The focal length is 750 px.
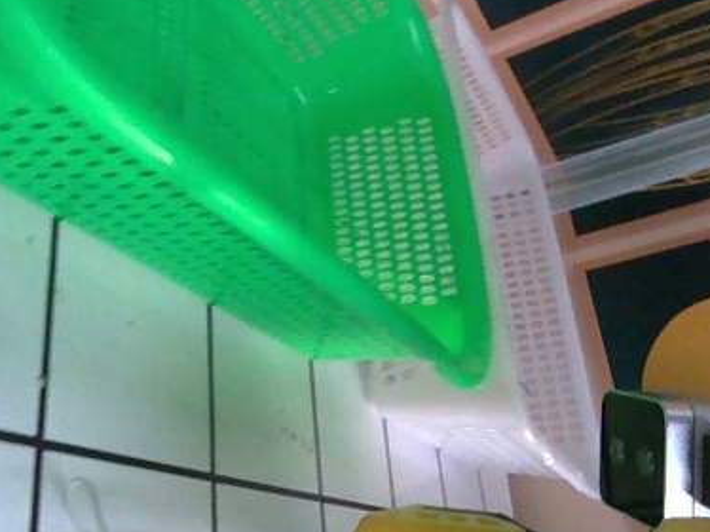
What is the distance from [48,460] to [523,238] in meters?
0.561

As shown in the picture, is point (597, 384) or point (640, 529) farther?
point (597, 384)

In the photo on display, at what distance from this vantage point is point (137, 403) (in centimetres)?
29.2

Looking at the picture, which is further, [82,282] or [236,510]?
[236,510]

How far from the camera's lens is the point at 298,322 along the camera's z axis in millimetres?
353

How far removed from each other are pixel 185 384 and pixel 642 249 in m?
0.659

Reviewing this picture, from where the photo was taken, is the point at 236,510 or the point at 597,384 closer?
the point at 236,510

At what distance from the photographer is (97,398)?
0.896ft

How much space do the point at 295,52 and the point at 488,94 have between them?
0.808 ft

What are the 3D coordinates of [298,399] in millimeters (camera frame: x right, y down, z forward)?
(-32, 74, 414)

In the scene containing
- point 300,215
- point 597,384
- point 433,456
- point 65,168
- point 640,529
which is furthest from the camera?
point 597,384

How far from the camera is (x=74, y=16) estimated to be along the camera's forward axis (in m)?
0.316

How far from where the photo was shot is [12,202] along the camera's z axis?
260 mm

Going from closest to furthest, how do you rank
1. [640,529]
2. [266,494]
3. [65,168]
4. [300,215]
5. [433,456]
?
1. [65,168]
2. [266,494]
3. [300,215]
4. [433,456]
5. [640,529]

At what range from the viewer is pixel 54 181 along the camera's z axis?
23.6 centimetres

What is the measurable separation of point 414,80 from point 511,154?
26.4 centimetres

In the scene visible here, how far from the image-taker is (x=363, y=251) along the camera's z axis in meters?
0.472

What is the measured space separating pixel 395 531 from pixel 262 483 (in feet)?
0.360

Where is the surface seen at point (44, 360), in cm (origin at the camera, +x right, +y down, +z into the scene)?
(-11.0, 3.3, 25.4)

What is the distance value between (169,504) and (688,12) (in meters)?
0.620

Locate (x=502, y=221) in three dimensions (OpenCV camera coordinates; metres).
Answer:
(0.139, -0.042, 0.745)

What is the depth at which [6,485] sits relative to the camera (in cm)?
22.5

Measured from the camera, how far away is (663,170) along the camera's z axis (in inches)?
33.91
